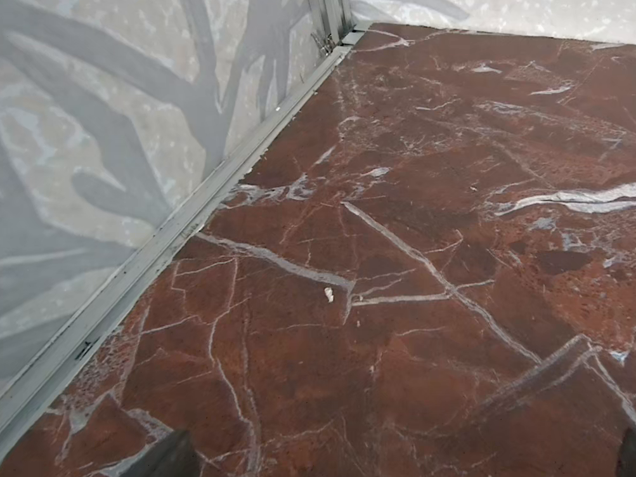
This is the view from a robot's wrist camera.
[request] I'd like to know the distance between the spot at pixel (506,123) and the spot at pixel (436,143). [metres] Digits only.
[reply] 0.054
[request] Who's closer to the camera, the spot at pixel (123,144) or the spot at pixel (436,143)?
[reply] spot at pixel (436,143)
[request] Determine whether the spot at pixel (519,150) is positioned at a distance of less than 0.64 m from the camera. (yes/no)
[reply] yes
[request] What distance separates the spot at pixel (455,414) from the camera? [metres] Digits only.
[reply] 0.173
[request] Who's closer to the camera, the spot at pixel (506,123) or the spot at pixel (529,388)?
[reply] spot at pixel (529,388)
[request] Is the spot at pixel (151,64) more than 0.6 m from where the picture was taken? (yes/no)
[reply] no
